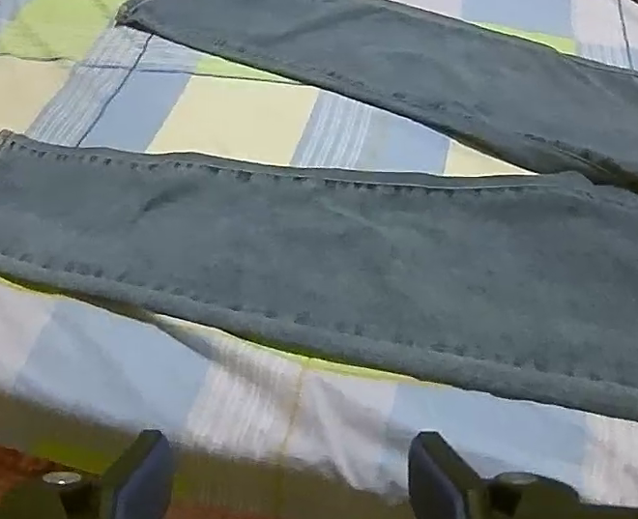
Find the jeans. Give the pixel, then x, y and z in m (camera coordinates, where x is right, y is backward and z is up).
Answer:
(499, 255), at (0.153, -0.601, 0.004)

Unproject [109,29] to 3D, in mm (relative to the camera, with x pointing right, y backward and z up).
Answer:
(-264, -861, 294)

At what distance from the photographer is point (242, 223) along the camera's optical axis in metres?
0.63

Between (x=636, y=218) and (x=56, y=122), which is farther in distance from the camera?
(x=56, y=122)

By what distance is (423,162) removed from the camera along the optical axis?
701 mm

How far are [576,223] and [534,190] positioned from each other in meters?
0.05

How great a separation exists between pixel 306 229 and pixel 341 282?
0.07m

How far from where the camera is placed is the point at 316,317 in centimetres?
56.5

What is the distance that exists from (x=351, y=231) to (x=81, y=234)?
241 millimetres

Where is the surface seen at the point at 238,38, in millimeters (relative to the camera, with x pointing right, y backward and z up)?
(-96, -837, 266)

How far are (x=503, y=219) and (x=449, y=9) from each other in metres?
0.38

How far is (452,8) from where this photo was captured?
2.891 feet

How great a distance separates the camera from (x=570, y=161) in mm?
678

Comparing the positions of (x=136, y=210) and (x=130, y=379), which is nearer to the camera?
(x=130, y=379)

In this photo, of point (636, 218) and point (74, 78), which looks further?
point (74, 78)

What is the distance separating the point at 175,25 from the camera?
0.86m

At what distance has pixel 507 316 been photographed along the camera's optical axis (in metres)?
0.56

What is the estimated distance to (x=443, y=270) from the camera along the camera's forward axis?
592 mm
